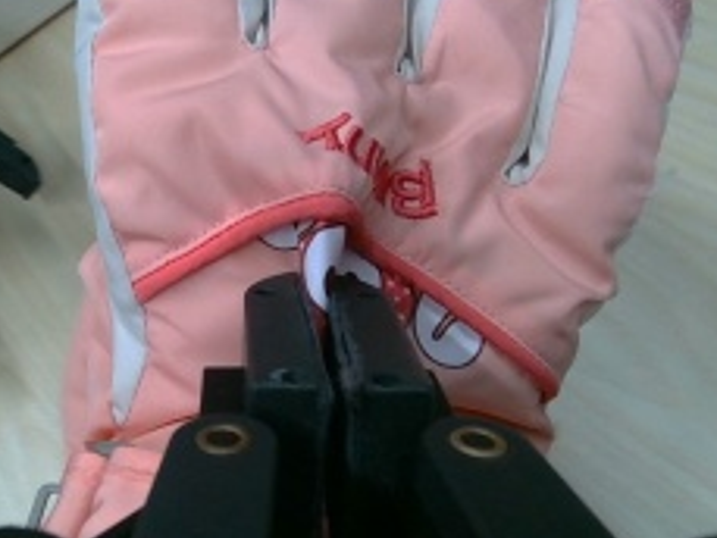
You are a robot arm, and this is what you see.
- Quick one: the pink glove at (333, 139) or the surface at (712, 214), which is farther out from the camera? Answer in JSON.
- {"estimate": "surface at (712, 214)"}
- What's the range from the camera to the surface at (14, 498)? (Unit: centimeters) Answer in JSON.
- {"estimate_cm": 22.7}
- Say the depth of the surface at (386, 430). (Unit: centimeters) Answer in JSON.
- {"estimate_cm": 7.6}
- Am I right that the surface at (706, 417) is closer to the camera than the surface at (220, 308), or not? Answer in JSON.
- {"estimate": false}
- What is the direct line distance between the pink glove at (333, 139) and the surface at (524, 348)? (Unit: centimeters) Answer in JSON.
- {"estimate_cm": 4.4}
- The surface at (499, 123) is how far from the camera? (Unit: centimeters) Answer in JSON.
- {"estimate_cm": 11.5}
